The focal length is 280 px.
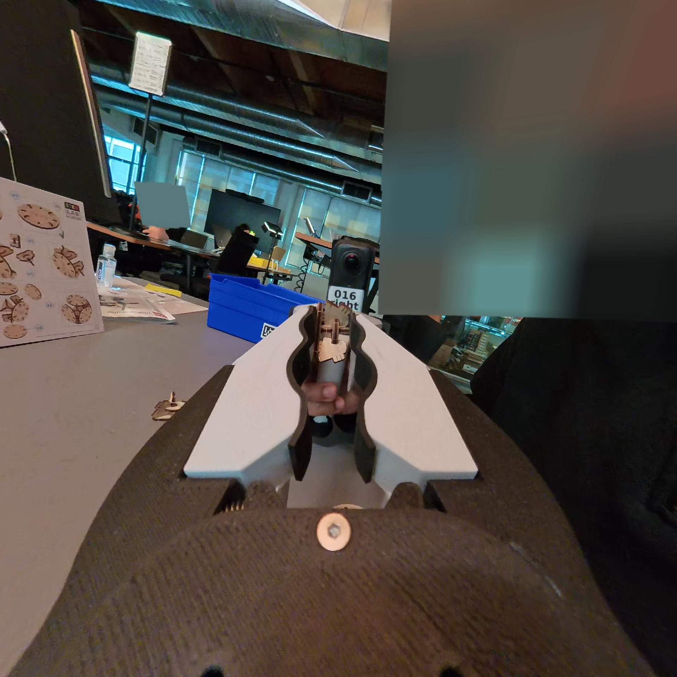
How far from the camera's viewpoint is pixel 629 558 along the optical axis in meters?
0.158

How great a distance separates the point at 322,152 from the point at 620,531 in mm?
5857

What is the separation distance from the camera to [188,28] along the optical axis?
138.02 inches

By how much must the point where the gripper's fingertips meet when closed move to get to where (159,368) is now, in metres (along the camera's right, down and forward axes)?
(-0.216, 0.050, 0.191)

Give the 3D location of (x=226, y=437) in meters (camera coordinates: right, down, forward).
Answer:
(-0.028, 0.025, 0.071)

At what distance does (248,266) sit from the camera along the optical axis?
361.2 cm

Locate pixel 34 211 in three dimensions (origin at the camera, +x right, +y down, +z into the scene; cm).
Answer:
(-33.6, -14.1, 31.4)

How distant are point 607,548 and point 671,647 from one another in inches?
1.68

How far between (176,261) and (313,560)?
2.915 metres

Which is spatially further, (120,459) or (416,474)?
(120,459)

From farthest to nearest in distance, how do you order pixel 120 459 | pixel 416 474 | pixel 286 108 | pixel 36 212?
pixel 286 108, pixel 36 212, pixel 120 459, pixel 416 474

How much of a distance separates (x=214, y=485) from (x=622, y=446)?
246 mm

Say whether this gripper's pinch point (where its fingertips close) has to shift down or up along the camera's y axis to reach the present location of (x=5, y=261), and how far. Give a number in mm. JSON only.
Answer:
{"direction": "up", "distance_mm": 64}

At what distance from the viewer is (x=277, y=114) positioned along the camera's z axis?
4339mm

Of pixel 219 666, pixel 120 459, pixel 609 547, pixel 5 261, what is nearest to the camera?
pixel 219 666

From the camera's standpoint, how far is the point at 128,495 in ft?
0.193

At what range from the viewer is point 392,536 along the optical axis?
0.163 feet

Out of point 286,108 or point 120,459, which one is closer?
point 120,459

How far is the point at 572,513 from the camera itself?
7.60 inches

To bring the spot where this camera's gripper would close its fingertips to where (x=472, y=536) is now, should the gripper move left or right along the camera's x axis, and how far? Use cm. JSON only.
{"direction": "right", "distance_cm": 2.3}

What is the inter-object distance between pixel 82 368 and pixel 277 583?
357mm

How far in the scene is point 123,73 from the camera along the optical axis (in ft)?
14.869

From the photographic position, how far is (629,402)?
0.618ft

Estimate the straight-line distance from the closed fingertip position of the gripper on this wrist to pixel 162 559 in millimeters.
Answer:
121

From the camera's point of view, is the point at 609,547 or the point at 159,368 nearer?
the point at 609,547

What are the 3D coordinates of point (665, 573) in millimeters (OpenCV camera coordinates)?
(167, 120, 145)

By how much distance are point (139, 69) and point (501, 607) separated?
279.2cm
